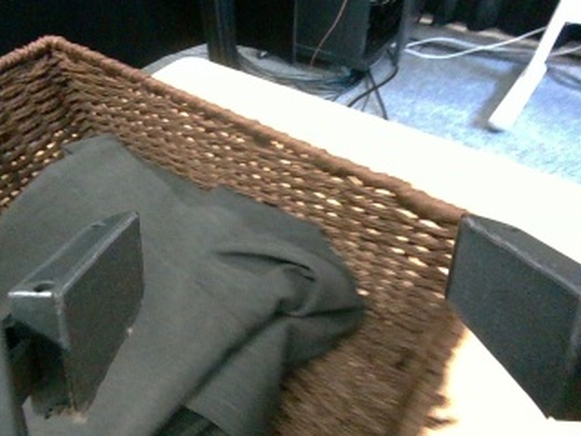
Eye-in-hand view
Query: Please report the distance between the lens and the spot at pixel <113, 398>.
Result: 19.8cm.
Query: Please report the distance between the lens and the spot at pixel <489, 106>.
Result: 155.5cm.
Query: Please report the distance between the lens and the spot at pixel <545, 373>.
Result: 7.3cm.
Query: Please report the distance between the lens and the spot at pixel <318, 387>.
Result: 24.9cm.
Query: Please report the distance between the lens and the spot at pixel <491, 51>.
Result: 181.8cm.
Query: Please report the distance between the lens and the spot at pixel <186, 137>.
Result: 29.7cm.
